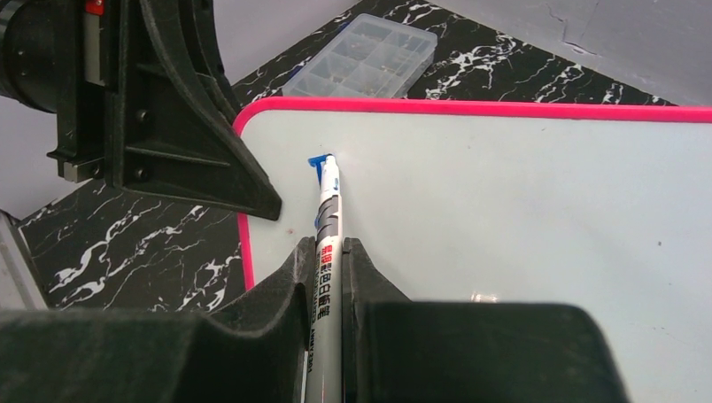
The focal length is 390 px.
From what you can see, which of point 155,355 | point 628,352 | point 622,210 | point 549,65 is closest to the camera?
point 155,355

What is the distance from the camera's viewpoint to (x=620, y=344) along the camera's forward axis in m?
0.186

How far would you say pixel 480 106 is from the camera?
0.163 m

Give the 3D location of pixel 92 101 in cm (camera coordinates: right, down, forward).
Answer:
(-11.9, -4.5, 17.0)

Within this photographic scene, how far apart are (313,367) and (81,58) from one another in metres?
0.161

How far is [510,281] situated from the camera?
18.6cm

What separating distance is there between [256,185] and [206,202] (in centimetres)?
2.8

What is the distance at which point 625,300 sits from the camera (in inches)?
7.03

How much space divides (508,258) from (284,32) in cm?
59.9

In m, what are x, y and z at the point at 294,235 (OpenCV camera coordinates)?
(-0.032, 0.018, 0.201)

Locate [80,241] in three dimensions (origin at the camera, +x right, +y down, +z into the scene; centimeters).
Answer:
(-34.0, 4.9, 46.3)

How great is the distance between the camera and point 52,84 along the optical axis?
0.565ft

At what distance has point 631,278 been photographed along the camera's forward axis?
175 mm

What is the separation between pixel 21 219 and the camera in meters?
0.509

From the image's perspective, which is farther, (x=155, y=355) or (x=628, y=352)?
(x=628, y=352)

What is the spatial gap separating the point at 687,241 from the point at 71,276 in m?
0.550

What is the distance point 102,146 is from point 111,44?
0.169 feet

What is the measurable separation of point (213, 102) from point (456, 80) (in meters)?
0.439

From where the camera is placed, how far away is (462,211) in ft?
0.588

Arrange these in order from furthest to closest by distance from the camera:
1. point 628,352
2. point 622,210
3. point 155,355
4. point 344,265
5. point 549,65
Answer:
1. point 549,65
2. point 628,352
3. point 622,210
4. point 344,265
5. point 155,355

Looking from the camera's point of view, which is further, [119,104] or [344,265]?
[119,104]

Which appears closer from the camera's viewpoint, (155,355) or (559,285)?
(155,355)

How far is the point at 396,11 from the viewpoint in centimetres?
66.3
